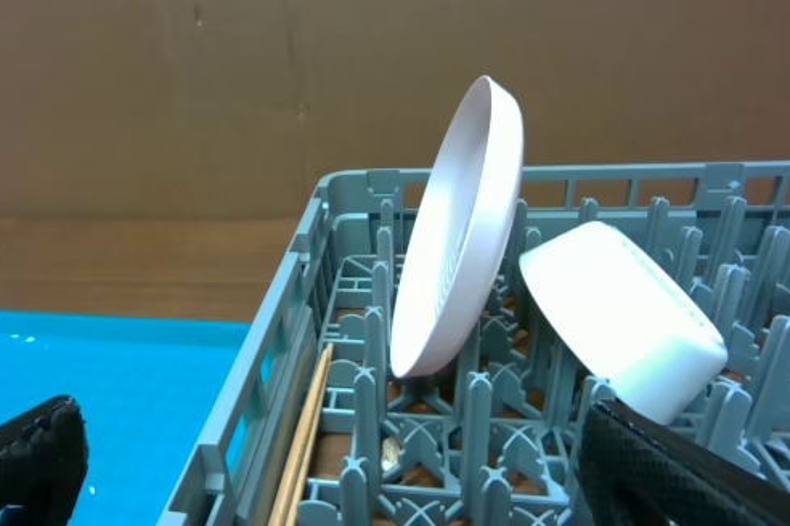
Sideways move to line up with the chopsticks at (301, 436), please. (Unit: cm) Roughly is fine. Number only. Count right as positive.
-2
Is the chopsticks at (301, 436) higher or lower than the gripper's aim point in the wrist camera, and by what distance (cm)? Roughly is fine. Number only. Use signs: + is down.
15
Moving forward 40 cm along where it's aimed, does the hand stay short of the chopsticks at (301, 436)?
no
